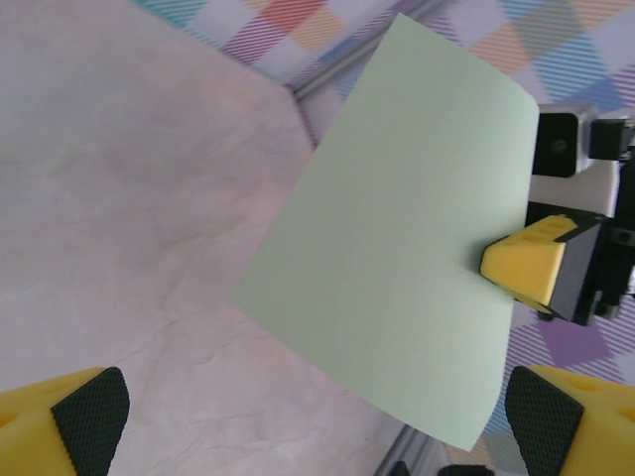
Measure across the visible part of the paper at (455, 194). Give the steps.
Actual size: about 18.3 cm
Opposite edges: (343, 384), (520, 87)
Apparent size = sqrt((520 - 343)^2 + (384 - 87)^2) = 346 px
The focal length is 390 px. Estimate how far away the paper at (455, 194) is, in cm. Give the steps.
Distance = focal length * actual size / apparent size = 390 * 18.3 / 346 = 20.6 cm
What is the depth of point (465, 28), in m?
0.760
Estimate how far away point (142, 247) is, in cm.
37.3
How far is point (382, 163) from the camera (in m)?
0.203
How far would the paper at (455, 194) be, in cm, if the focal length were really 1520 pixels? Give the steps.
Distance = focal length * actual size / apparent size = 1520 * 18.3 / 346 = 80.4 cm
